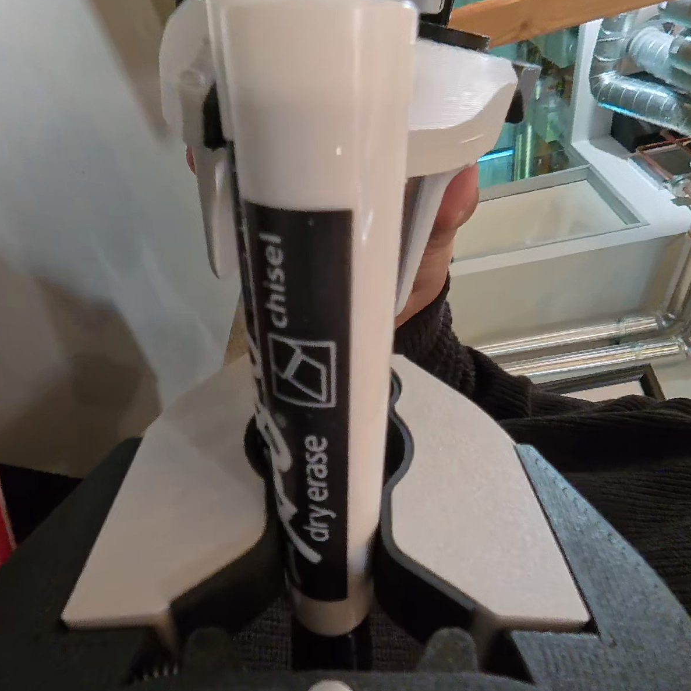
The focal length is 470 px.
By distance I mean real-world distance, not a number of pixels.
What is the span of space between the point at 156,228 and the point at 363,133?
0.201 metres

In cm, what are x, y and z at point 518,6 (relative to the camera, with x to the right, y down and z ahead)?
(81.6, -159.1, 243.4)

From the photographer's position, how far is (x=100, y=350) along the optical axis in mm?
163

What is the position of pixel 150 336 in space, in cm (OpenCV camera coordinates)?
(-8.3, -0.2, 19.7)

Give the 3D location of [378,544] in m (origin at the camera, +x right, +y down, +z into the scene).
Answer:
(0.005, 0.033, 0.075)

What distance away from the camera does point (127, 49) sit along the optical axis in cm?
22.8

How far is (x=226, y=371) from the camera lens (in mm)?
118

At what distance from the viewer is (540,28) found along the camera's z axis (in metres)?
2.492

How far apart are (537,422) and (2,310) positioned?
32.6 cm

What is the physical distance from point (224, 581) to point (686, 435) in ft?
1.223

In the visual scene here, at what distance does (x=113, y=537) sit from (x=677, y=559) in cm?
30.1

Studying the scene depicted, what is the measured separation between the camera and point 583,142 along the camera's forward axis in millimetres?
4190

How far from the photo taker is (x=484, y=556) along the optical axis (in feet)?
0.225

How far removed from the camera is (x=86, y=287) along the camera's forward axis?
0.535 ft

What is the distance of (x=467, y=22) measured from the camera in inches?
97.59

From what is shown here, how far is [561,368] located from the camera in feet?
9.991

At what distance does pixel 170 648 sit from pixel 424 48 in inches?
4.26

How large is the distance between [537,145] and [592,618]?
5.862 m
